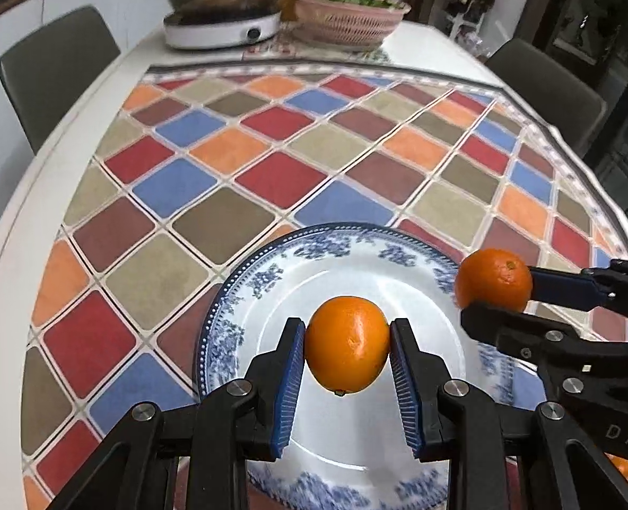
farther from camera (the blue-and-white plate at pixel 266,277 vs the hotpot cooker at pixel 224,12): The hotpot cooker.
line length the hotpot cooker at pixel 224,12 to the blue-and-white plate at pixel 266,277: 530 mm.
Euclidean distance the smooth orange at pixel 348,343 to the spot at pixel 500,91: 698 mm.
which farther the smooth orange at pixel 348,343 or the spot at pixel 555,35: The spot at pixel 555,35.
which nearer the spot at pixel 500,91 or the spot at pixel 284,95: The spot at pixel 284,95.
foreground pick, the spot at pixel 219,225 vs the spot at pixel 293,502: The spot at pixel 293,502.
distance from camera to the spot at pixel 214,264: 246 mm.
the spot at pixel 384,185 camera range: 316 mm.
